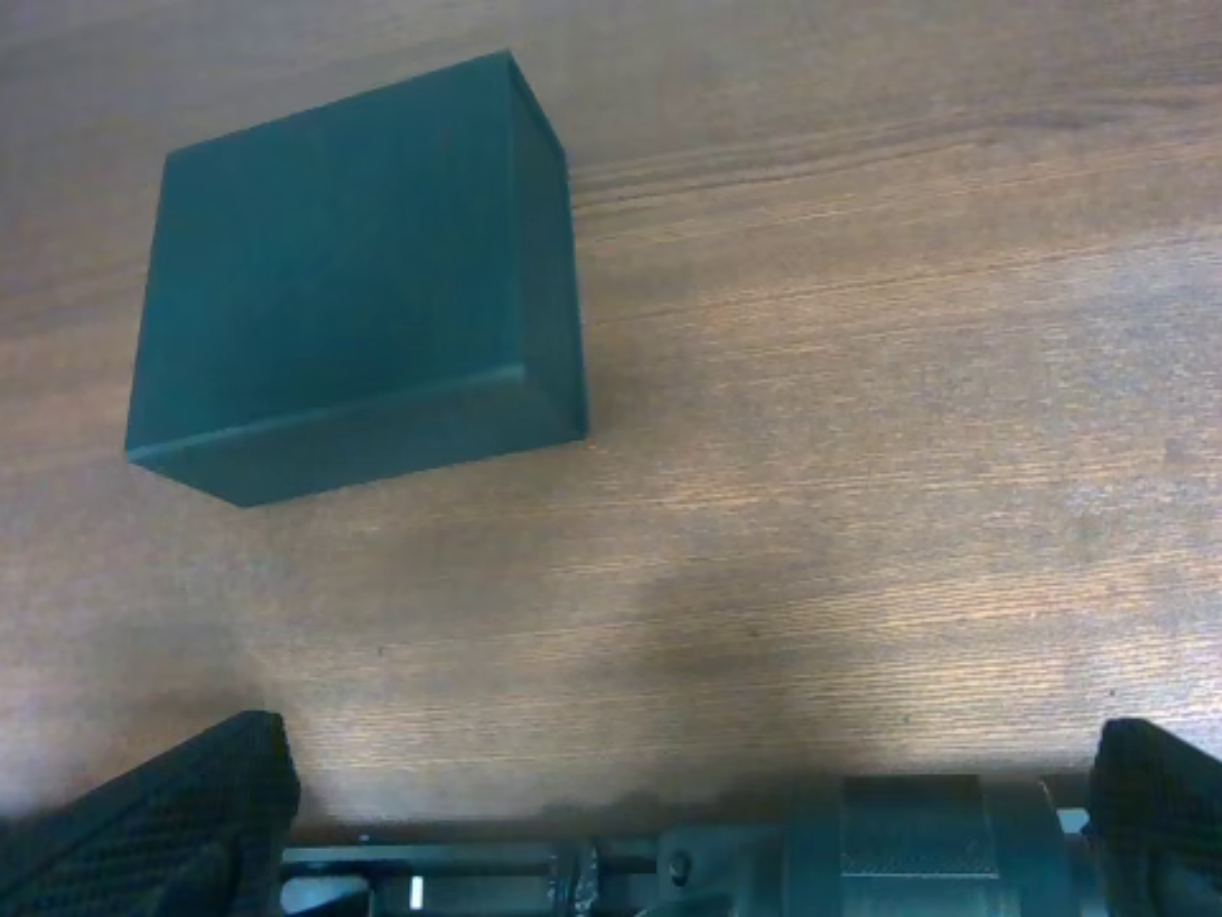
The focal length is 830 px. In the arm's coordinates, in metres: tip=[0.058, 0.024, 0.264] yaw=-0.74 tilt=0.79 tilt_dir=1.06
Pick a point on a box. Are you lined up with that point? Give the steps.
Box: at (360, 347)
Where the gripper would land, going straight down: (838, 748)
Gap right in the image ≈ -0.200 m
Gap up in the image ≈ 0.169 m
Image right, in the arm's axes = (cos(yaw), sin(yaw)) = (cos(-0.74), sin(-0.74)) = (0.738, -0.674)
Image up, in the arm's axes = (-sin(yaw), cos(yaw)) = (0.674, 0.738)
Move = gap right * image right + gap up * image up = -0.200 * (0.738, -0.674) + 0.169 * (0.674, 0.738) = (-0.034, 0.260) m
Target = tip + move = (0.058, 0.024) + (-0.034, 0.260) = (0.024, 0.284) m
Distance to move = sqrt((-0.034)^2 + 0.260^2) = 0.262 m
Lined up (within 0.02 m)? 0.262 >= 0.02, so no
